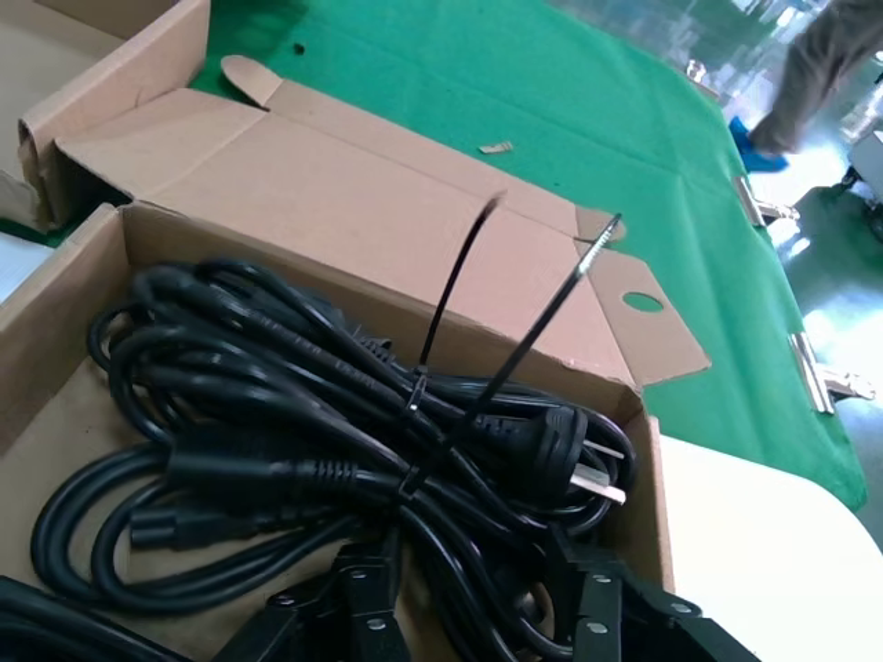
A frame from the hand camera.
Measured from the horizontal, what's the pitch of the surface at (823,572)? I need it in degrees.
About 0°
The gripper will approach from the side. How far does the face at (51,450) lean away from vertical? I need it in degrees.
About 86°
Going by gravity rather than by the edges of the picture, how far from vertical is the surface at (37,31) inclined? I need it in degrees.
About 89°
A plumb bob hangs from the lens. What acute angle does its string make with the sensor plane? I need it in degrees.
About 48°
